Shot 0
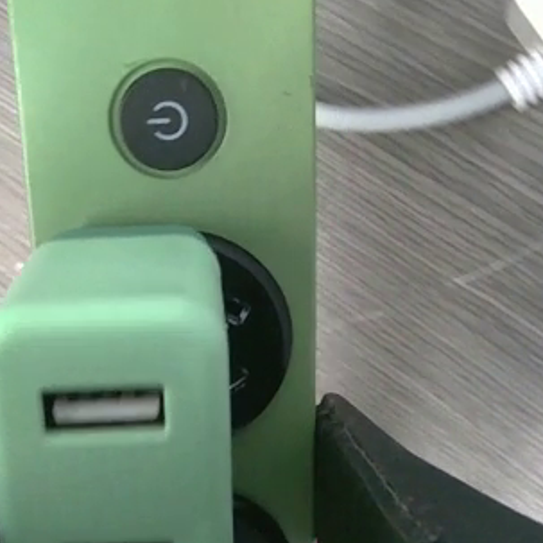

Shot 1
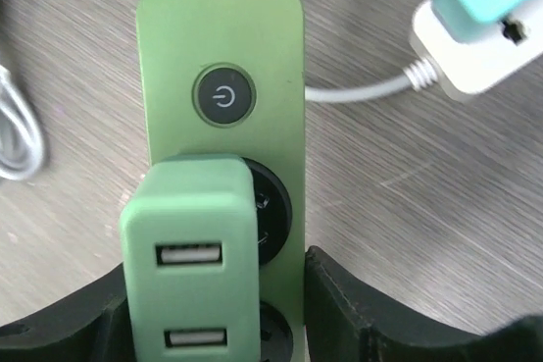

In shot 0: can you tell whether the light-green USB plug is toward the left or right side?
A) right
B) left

B)

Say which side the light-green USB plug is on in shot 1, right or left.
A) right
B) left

B)

